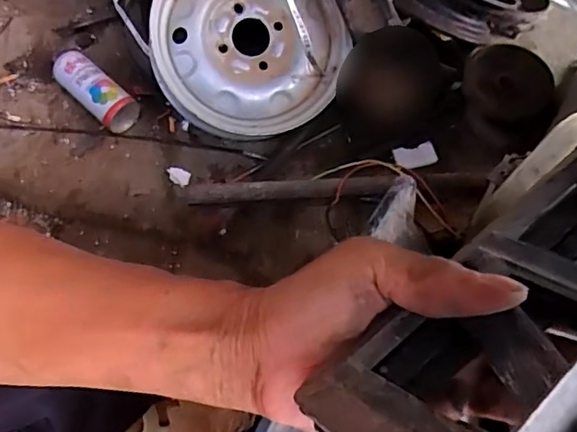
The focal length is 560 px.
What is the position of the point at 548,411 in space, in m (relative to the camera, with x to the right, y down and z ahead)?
(0.052, 0.039, 0.120)

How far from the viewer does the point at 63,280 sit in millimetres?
263

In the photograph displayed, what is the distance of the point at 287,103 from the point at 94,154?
0.324 meters

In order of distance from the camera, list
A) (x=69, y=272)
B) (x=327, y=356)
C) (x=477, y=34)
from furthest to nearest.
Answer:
1. (x=477, y=34)
2. (x=69, y=272)
3. (x=327, y=356)

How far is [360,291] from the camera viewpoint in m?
0.221

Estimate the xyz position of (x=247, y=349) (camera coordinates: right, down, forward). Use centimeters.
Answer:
(-1.8, 5.6, 23.7)

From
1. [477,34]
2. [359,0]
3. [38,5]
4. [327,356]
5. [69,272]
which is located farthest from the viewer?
[38,5]

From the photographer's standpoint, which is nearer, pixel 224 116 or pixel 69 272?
pixel 69 272

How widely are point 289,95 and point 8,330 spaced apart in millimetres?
668

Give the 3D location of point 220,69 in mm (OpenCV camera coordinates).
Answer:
(-106, -229, 846)

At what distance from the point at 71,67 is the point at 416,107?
556 mm

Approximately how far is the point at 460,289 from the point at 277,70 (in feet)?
2.334

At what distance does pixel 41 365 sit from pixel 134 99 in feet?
2.304

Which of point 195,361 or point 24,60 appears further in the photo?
point 24,60

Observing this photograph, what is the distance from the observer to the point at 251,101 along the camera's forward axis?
2.828 ft

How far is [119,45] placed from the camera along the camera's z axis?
972 millimetres

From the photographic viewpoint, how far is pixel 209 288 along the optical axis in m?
0.260

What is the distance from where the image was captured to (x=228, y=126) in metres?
0.860

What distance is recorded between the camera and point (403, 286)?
0.706 feet

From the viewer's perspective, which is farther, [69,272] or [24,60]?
[24,60]

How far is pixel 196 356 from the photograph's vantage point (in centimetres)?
24.6

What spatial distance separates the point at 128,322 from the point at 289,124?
0.656 meters

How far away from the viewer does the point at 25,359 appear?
0.258 meters
